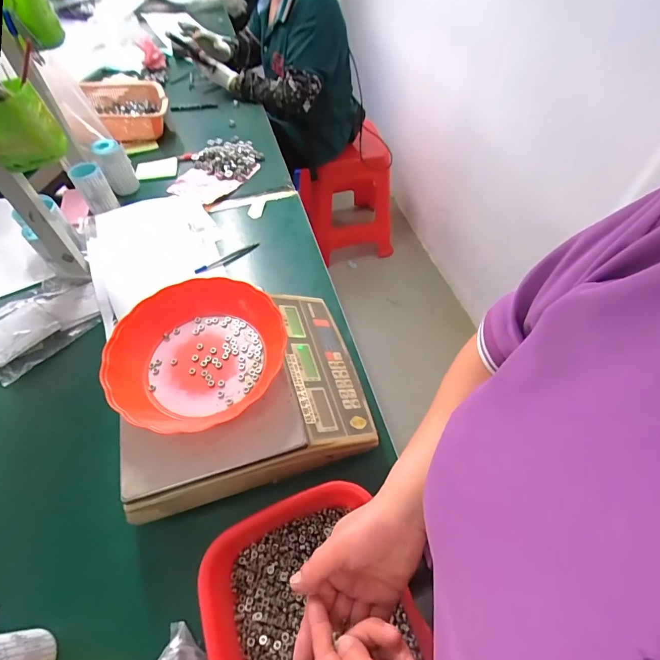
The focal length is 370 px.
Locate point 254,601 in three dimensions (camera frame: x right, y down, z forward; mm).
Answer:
(-86, 307, 419)

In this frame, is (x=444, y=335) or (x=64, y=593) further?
(x=444, y=335)

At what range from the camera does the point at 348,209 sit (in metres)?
2.156

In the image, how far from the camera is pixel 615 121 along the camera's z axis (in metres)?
0.624

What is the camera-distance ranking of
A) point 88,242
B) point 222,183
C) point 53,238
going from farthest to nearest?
point 222,183 > point 88,242 > point 53,238

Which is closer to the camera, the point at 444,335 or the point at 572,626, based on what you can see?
the point at 572,626

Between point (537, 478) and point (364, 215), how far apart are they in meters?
2.075

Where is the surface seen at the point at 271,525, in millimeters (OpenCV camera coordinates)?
(-71, 236, 449)

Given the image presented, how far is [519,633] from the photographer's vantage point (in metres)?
0.173

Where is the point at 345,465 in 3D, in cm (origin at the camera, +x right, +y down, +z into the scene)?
(2.2, 19.0, 52.3)

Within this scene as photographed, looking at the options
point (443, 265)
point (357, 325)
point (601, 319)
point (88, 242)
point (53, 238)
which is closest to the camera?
point (601, 319)

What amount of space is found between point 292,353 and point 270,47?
4.558 feet

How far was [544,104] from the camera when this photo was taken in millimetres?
535

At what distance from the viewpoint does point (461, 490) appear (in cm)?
22.3

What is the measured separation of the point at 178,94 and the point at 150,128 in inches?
14.61

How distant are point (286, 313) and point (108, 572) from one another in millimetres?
406

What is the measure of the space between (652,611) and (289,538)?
37.8 cm

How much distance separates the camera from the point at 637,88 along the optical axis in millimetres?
567

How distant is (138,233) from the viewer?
777mm

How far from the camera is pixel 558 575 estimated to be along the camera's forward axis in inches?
6.73

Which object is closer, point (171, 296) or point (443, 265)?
point (171, 296)

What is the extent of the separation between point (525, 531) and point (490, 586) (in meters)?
0.034

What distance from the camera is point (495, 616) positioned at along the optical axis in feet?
0.605
